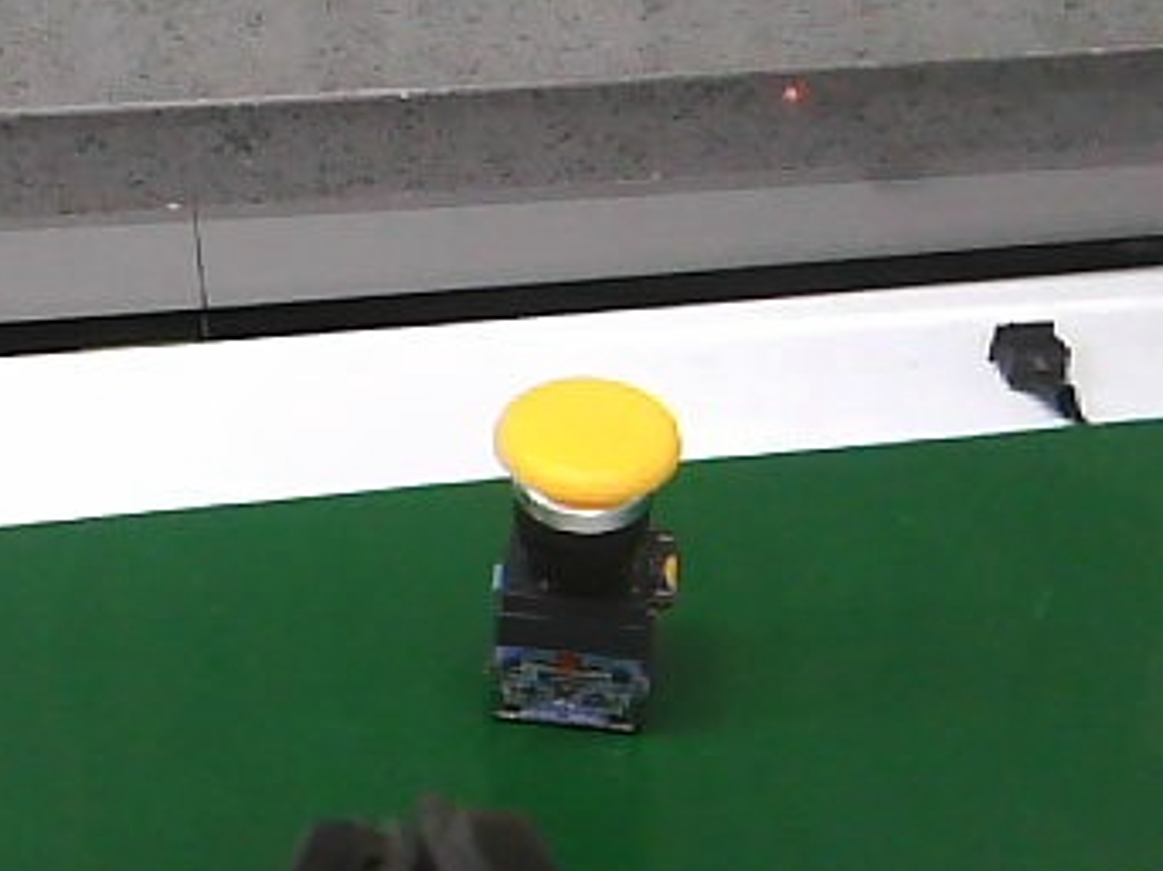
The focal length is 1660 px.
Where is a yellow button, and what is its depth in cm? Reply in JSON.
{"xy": [593, 447], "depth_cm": 32.6}
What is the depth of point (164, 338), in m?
0.62
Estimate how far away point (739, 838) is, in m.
0.35
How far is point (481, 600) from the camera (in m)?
0.41
